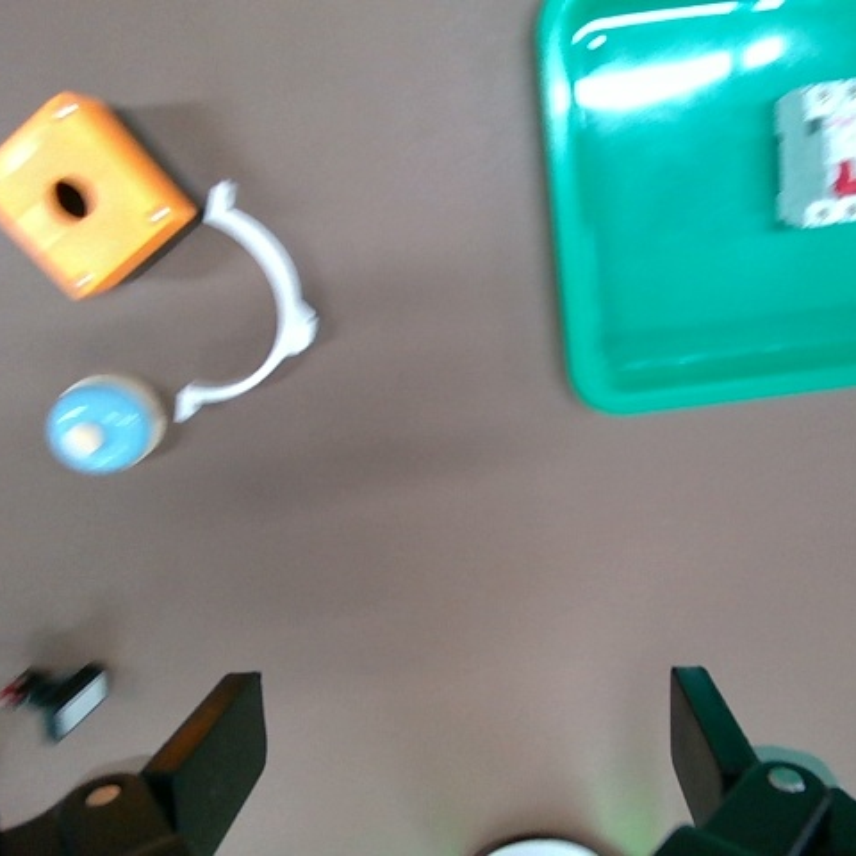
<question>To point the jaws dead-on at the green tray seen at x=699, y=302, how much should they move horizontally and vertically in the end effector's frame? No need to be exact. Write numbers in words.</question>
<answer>Right fourteen centimetres, then up eleven centimetres</answer>
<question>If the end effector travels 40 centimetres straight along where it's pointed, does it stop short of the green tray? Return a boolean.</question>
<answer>False</answer>
